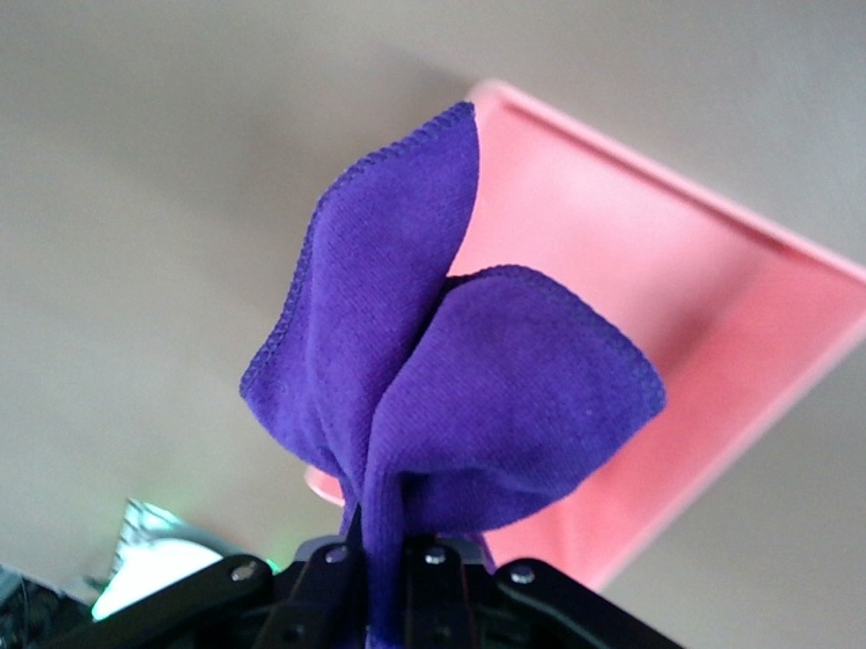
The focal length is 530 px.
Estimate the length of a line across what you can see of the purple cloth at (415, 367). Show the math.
Physical size ~ 9.7 cm
Opposite edges: (312, 218), (520, 518)
Apparent size = sqrt((520 - 312)**2 + (518 - 218)**2) = 365 px
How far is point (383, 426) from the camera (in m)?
0.127
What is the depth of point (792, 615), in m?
0.544
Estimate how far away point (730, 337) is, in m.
0.386
